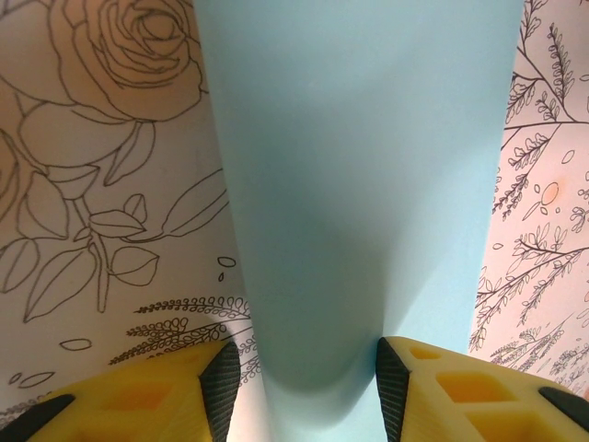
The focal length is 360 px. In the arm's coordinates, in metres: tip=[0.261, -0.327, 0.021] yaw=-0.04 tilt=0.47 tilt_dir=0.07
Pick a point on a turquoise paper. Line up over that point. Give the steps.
Turquoise paper: at (361, 108)
Where the gripper would land: (297, 343)
Error right in the image ~ 0.016 m
Error up in the image ~ 0.060 m
Image right, in the arm's axes = (cos(yaw), sin(yaw)) = (cos(-0.04), sin(-0.04)) = (0.999, -0.040)
Image up, in the arm's axes = (-sin(yaw), cos(yaw)) = (0.040, 0.999)
Move = error right * image right + error up * image up = 0.016 * (0.999, -0.040) + 0.060 * (0.040, 0.999) = (0.018, 0.059) m
Target = tip + move = (0.261, -0.327) + (0.018, 0.059) = (0.279, -0.268) m
Length of the move = sqrt(0.018**2 + 0.059**2) = 0.062 m
Lined up before the move (within 0.02 m)? 0.062 >= 0.02, so no
